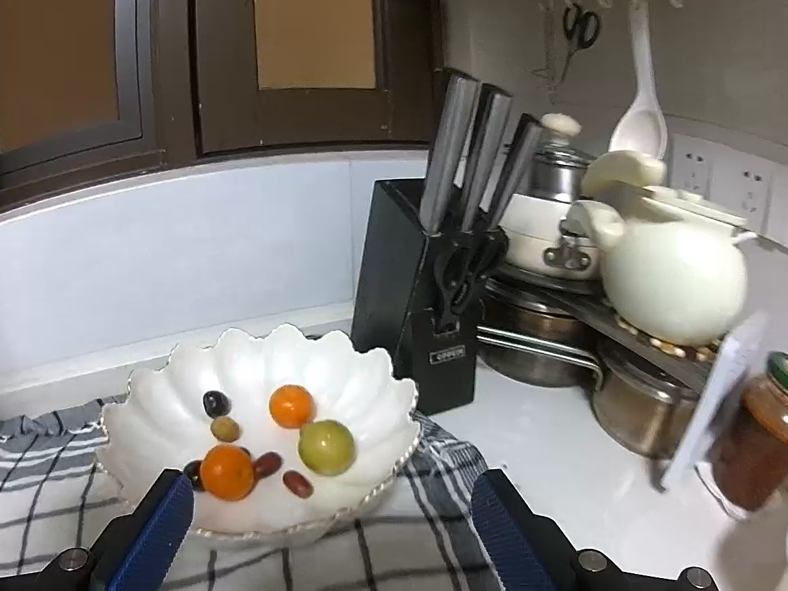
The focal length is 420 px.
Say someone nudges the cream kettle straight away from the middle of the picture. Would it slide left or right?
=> Right.
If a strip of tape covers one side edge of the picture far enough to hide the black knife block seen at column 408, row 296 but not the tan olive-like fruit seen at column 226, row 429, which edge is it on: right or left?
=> Right.
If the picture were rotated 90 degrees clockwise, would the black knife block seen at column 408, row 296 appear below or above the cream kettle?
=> Above.
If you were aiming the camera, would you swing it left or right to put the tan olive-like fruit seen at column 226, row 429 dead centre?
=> Left.
